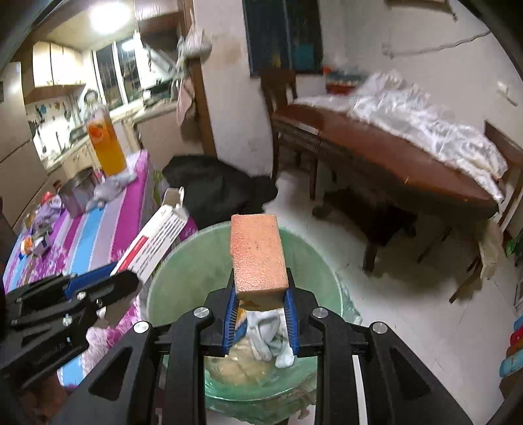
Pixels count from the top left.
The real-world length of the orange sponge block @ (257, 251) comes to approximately two inches.
